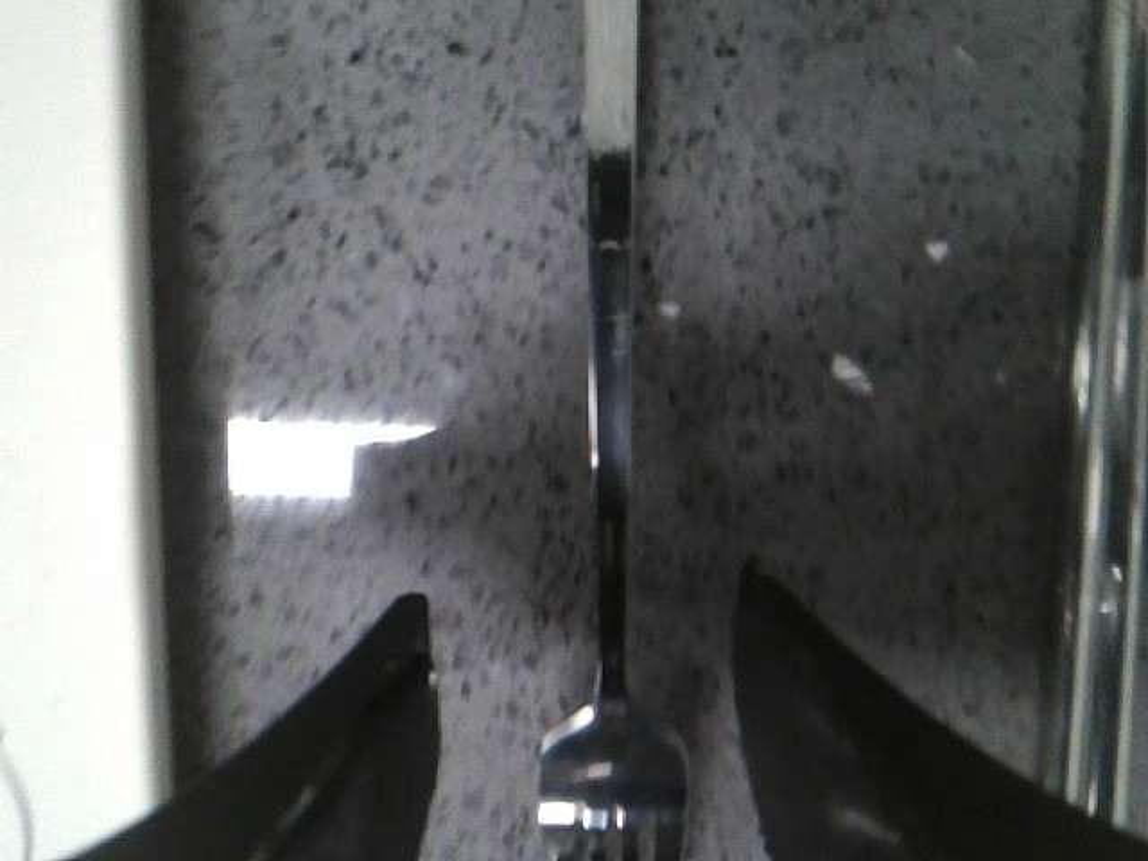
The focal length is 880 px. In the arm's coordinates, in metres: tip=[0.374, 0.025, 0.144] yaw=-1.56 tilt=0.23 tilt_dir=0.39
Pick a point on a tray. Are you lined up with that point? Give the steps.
Tray: pixel (63, 359)
Where the gripper would land: (604, 576)
Gap right in the image ≈ -0.089 m
Gap up in the image ≈ 0.038 m
Image right, in the arm's axes = (cos(yaw), sin(yaw)) = (cos(-1.56), sin(-1.56)) = (0.011, -1.000)
Image up, in the arm's axes = (-sin(yaw), cos(yaw)) = (1.000, 0.011)
Move = gap right * image right + gap up * image up = -0.089 * (0.011, -1.000) + 0.038 * (1.000, 0.011) = (0.037, 0.089) m
Goal = tip + move = (0.374, 0.025) + (0.037, 0.089) = (0.411, 0.114) m
Distance to move = sqrt(0.037^2 + 0.089^2) = 0.096 m
Lined up (within 0.02 m)? 0.096 >= 0.02, so no
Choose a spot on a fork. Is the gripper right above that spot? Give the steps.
Fork: pixel (610, 540)
Where the gripper would land: (604, 576)
Gap right in the image ≈ 0.001 m
Gap up in the image ≈ 0.006 m
Image right, in the arm's axes = (cos(yaw), sin(yaw)) = (cos(-1.56), sin(-1.56)) = (0.011, -1.000)
Image up, in the arm's axes = (-sin(yaw), cos(yaw)) = (1.000, 0.011)
Move = gap right * image right + gap up * image up = 0.001 * (0.011, -1.000) + 0.006 * (1.000, 0.011) = (0.006, -0.001) m
Goal = tip + move = (0.374, 0.025) + (0.006, -0.001) = (0.380, 0.024) m
Distance to move = sqrt(0.006^2 + (-0.001)^2) = 0.006 m
Lined up (within 0.02 m)? 0.006 < 0.02, so yes
